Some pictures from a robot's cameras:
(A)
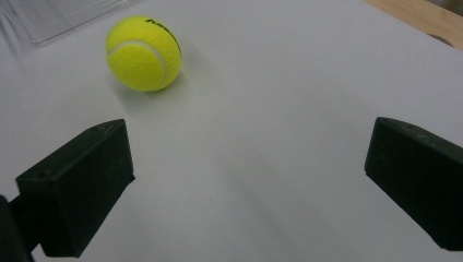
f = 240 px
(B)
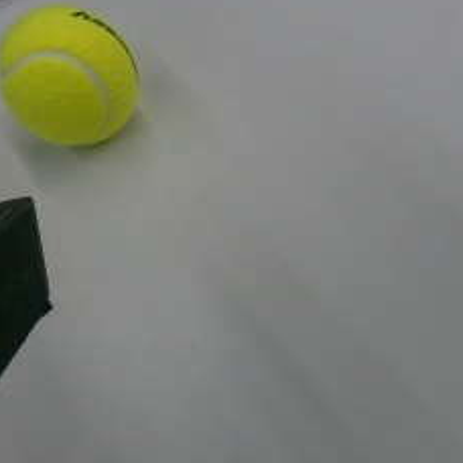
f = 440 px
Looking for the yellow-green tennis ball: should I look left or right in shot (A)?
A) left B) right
A) left
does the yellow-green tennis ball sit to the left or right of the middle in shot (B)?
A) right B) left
B) left
